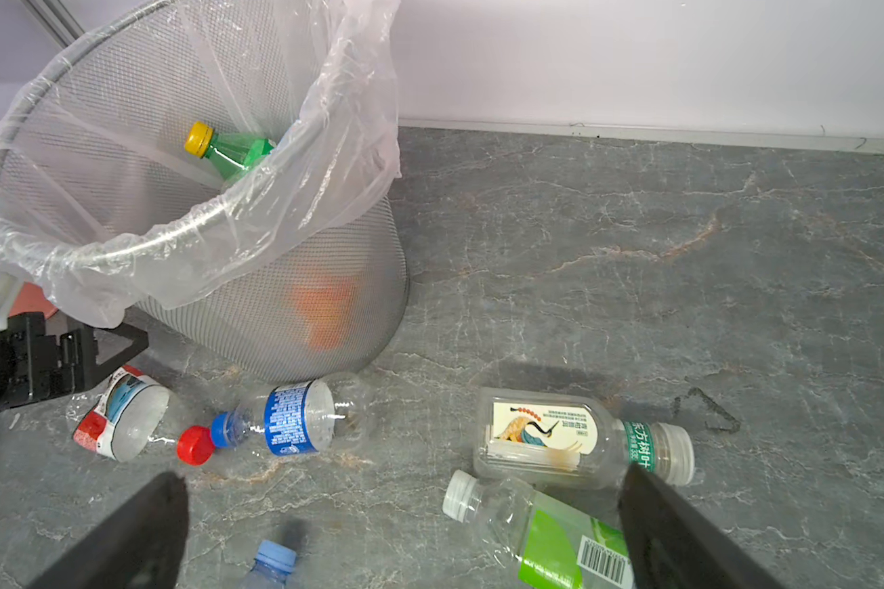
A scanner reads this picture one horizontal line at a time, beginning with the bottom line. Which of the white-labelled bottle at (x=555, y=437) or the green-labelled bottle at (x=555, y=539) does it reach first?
The green-labelled bottle.
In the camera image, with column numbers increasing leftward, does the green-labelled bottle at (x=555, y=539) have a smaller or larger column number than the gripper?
Smaller.
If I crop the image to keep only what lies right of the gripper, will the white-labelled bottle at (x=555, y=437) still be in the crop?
Yes.
